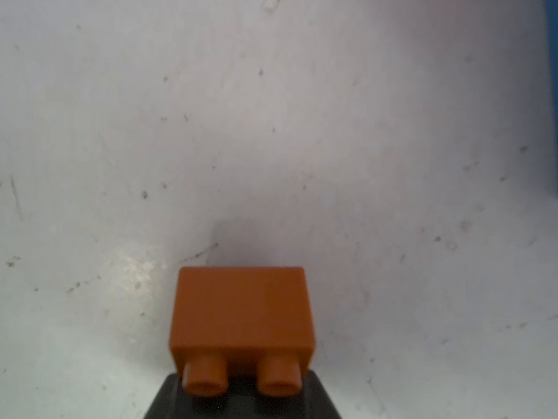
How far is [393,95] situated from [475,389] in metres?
0.088

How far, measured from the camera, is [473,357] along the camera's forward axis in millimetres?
103

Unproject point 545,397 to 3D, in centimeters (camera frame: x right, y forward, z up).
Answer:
(8.2, 11.0, -5.5)

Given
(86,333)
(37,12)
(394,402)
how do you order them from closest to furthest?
(37,12)
(86,333)
(394,402)

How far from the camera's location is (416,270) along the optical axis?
0.093m

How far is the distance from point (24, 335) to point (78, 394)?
2.3 cm

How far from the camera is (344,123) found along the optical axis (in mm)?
79

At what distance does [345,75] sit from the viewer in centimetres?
7.6

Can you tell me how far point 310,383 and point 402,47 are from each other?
0.081 meters

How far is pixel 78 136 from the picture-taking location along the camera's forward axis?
70mm

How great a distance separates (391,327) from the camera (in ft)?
0.317

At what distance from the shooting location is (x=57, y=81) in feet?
0.218

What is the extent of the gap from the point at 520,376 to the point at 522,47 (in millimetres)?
88

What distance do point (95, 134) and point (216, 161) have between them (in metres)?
0.030

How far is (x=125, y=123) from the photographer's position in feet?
0.233

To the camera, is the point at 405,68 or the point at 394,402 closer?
the point at 405,68

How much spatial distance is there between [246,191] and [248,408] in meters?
0.047

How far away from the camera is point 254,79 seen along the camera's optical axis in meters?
0.073

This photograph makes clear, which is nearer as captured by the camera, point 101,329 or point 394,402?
point 101,329

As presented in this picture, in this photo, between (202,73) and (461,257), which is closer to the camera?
(202,73)

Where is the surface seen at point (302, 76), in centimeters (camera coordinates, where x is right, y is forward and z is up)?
(0.5, 7.5, 2.9)

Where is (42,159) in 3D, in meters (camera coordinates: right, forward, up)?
(-0.058, 0.070, 0.012)

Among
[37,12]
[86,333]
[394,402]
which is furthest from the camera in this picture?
[394,402]
